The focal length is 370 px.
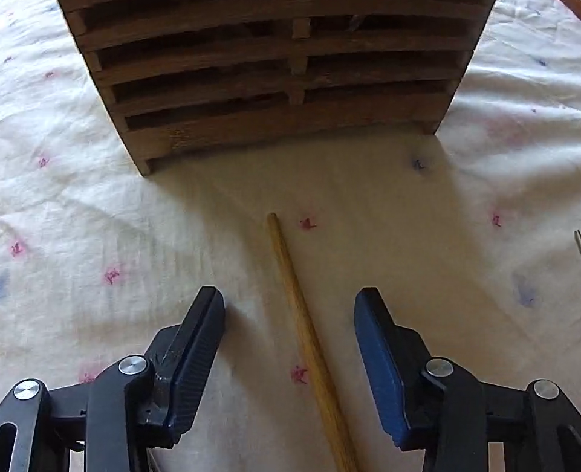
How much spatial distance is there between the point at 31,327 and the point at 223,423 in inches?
3.22

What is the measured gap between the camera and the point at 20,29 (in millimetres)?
205

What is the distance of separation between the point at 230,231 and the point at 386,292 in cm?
6.1

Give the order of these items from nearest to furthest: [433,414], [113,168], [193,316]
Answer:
[433,414] → [193,316] → [113,168]

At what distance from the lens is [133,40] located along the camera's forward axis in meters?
0.095

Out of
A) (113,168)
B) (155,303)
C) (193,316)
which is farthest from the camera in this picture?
(113,168)

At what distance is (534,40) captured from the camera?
0.707 feet

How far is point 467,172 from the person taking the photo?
15.5 cm

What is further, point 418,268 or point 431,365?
point 418,268

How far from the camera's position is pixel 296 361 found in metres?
0.118

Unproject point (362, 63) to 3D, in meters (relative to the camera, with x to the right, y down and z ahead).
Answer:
(0.026, -0.061, 0.122)

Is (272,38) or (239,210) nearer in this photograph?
(272,38)

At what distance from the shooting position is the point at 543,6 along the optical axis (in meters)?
0.252

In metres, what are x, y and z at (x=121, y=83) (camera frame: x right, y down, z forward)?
(-0.057, -0.051, 0.109)

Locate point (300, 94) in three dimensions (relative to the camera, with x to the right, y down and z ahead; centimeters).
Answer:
(0.4, -5.1, 12.9)

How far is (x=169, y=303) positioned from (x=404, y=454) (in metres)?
0.096

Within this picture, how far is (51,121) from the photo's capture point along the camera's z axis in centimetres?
16.0

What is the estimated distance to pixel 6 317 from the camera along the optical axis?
116 mm

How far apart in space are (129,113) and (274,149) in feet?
0.206

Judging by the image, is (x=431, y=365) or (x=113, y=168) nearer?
(x=431, y=365)

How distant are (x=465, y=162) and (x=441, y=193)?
2.4cm

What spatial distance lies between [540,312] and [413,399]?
0.299ft

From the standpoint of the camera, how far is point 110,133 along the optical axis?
157 mm
